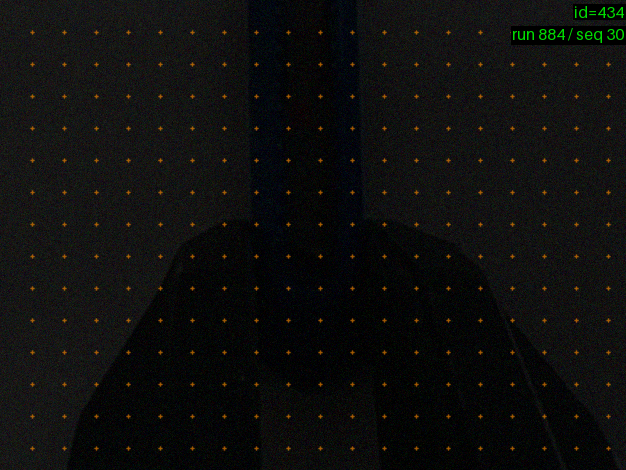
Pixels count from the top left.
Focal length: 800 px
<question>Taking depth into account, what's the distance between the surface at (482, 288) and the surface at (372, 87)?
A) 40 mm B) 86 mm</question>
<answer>A)</answer>
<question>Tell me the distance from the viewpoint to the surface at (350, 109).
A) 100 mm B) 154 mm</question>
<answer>A)</answer>
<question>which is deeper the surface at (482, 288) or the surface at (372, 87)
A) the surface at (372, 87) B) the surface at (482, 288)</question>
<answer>A)</answer>
